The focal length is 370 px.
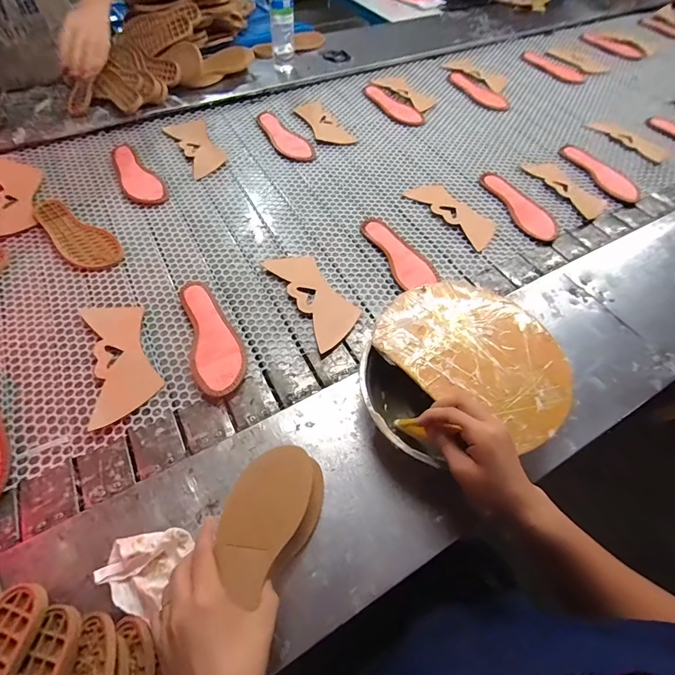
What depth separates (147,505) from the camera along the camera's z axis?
425 mm

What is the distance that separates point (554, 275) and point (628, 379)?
20.5cm

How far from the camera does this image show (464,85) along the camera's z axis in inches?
41.16

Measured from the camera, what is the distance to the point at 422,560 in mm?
401

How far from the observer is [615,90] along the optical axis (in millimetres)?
1077

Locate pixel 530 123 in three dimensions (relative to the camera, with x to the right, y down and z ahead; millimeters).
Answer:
(502, -556, 963)

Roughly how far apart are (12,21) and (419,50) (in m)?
1.021

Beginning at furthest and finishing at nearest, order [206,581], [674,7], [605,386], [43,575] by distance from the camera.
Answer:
[674,7]
[605,386]
[43,575]
[206,581]

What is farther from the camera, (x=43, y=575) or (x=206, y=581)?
(x=43, y=575)

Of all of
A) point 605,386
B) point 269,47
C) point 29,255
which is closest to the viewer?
point 605,386

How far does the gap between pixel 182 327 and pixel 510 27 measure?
1.435 metres

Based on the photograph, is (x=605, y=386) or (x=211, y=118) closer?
(x=605, y=386)

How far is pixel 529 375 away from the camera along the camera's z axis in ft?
1.485

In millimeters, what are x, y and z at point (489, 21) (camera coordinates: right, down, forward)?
(510, -1060, 1245)

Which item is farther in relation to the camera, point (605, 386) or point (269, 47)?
point (269, 47)

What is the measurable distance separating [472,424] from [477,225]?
1.697 feet

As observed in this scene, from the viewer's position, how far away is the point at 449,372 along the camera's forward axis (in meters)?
0.455

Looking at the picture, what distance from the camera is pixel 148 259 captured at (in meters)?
0.668

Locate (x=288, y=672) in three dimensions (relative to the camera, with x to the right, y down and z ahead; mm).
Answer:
(-53, 365, 404)

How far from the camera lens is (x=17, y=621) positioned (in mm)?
340

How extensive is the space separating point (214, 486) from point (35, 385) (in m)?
0.315

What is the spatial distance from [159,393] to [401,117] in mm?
859

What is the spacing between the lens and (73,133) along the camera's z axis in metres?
0.841
